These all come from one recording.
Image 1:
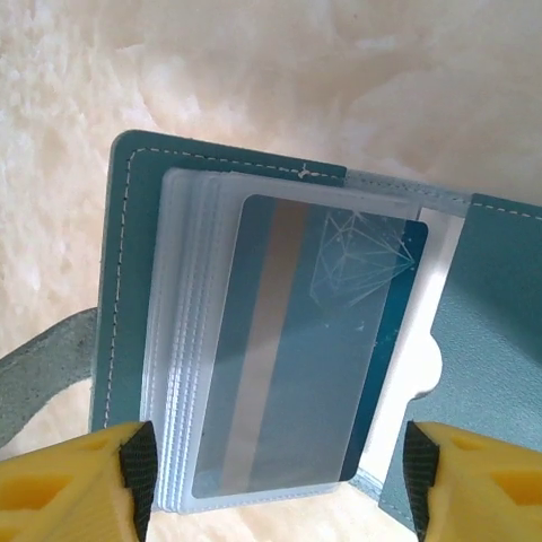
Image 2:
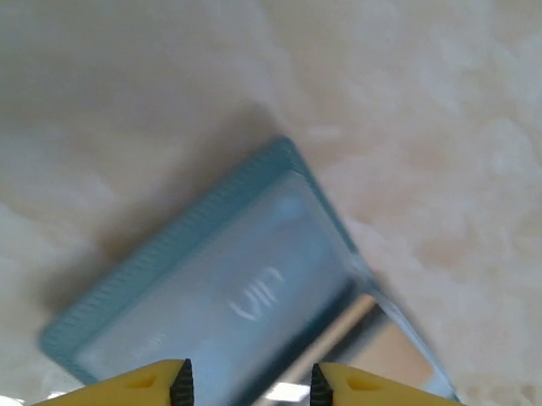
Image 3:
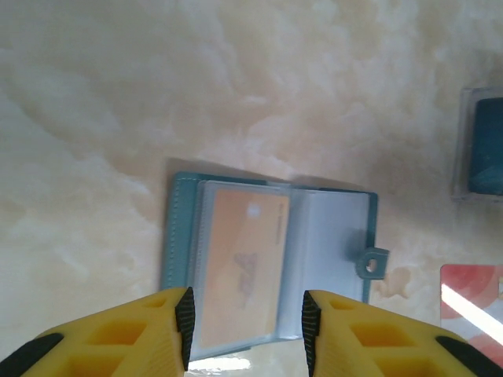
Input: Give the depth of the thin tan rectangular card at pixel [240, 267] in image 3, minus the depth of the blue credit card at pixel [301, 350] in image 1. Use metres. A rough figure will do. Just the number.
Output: 0.06
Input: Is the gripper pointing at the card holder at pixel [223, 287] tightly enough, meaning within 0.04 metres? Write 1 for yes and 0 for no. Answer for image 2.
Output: 1
